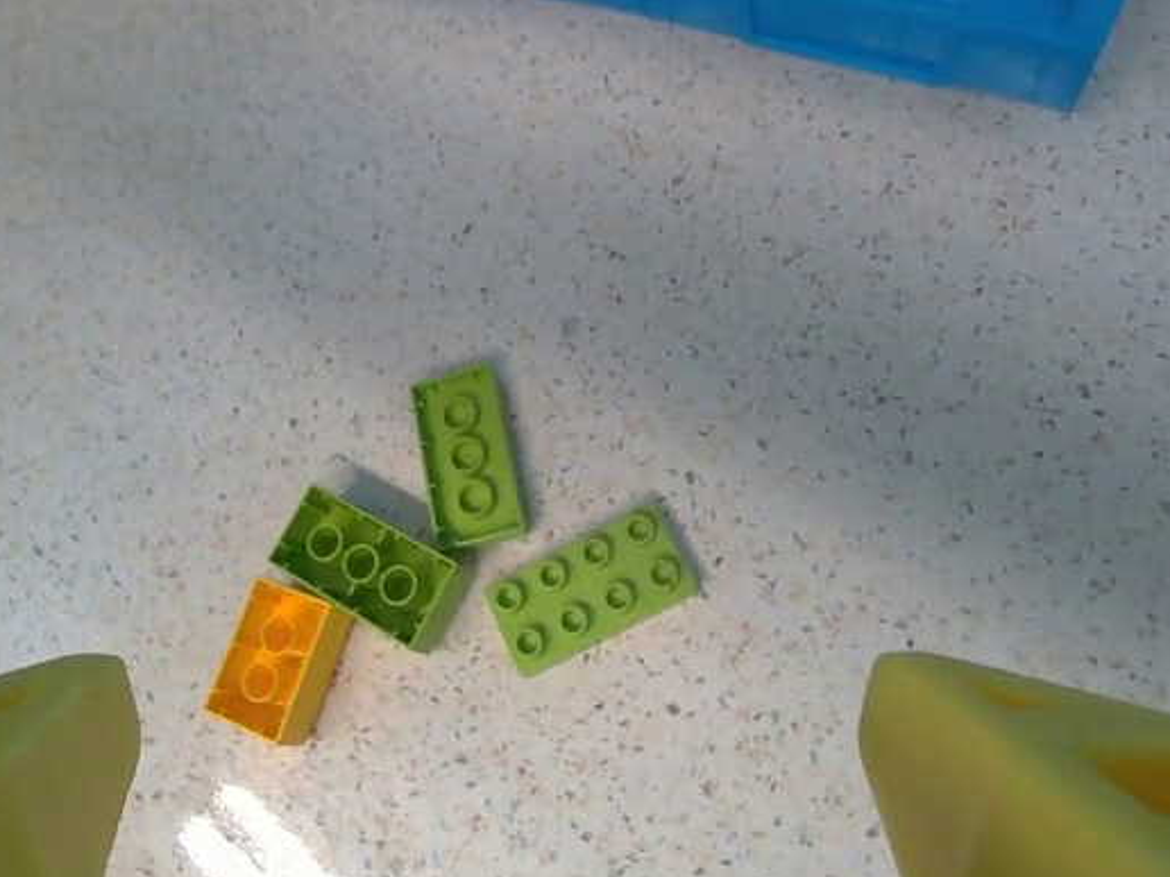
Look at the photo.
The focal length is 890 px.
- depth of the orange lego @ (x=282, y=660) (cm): 30.1
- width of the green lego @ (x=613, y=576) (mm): 32
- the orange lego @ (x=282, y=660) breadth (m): 0.035
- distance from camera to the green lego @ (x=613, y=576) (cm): 28.6
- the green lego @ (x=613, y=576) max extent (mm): 63
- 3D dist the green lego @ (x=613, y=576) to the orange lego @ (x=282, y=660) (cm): 11.6
